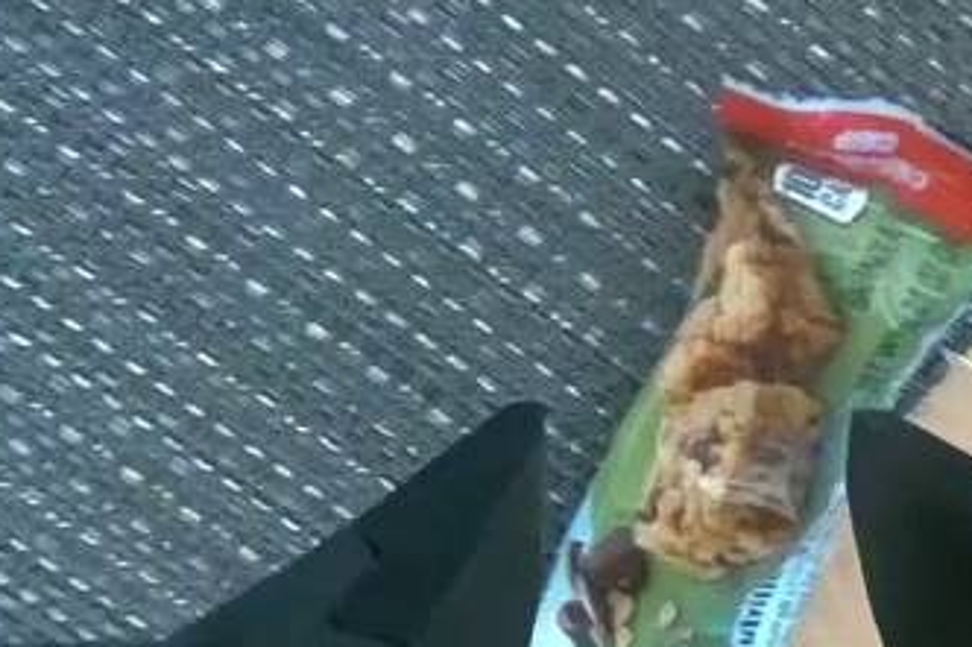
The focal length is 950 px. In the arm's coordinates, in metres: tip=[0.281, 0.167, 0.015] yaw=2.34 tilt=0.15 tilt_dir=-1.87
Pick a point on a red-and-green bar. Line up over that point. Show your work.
Red-and-green bar: at (771, 390)
Going straight down, the gripper lands at: (705, 408)
Gap right in the picture ≈ 0.008 m
Gap up in the picture ≈ 0.002 m
Picture right, in the arm's axes = (cos(yaw), sin(yaw)) = (cos(2.34), sin(2.34)) = (-0.696, 0.718)
Picture up, in the arm's axes = (-sin(yaw), cos(yaw)) = (-0.718, -0.696)
Move = gap right * picture right + gap up * picture up = 0.008 * (-0.696, 0.718) + 0.002 * (-0.718, -0.696) = (-0.007, 0.004) m
New position = tip + move = (0.281, 0.167) + (-0.007, 0.004) = (0.274, 0.171) m
Distance to move = sqrt((-0.007)^2 + 0.004^2) = 0.008 m
Already lined up (within 0.02 m)? 0.008 < 0.02, so yes
